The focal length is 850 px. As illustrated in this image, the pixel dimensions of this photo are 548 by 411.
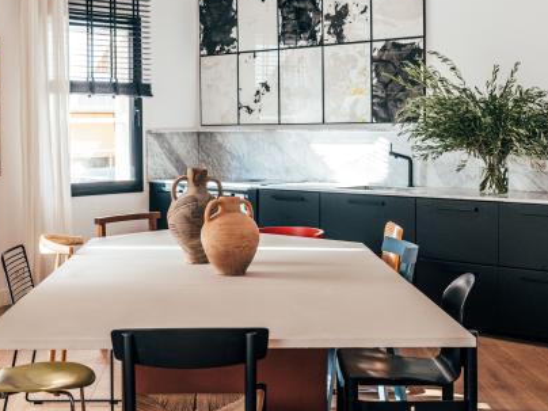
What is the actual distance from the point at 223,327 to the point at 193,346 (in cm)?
14

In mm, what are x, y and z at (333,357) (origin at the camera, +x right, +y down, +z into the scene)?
(255, 667, 3829)

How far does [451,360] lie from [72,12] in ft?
15.5

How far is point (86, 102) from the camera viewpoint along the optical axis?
7.15m

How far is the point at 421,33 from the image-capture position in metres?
6.70

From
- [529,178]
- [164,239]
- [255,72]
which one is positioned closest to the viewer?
[164,239]

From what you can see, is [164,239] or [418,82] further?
[418,82]

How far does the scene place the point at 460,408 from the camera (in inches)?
121

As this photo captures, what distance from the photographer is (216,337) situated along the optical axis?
2459 mm

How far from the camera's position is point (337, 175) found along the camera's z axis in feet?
24.1

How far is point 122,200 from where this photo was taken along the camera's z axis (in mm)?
7306

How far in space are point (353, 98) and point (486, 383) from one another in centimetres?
300

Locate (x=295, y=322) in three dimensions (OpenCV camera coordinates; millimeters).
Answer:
(63, 364, 2712)

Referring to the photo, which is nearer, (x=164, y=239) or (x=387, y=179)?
(x=164, y=239)

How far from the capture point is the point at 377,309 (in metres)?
2.90

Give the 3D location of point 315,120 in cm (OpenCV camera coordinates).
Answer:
(35, -74, 734)

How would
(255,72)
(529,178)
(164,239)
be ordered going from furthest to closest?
1. (255,72)
2. (529,178)
3. (164,239)

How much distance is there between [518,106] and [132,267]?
125 inches

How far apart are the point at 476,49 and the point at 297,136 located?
1.81m

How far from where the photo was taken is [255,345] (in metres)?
2.48

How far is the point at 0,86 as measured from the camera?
6264mm

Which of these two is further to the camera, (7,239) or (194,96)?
(194,96)

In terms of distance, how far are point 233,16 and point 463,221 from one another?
10.1 feet
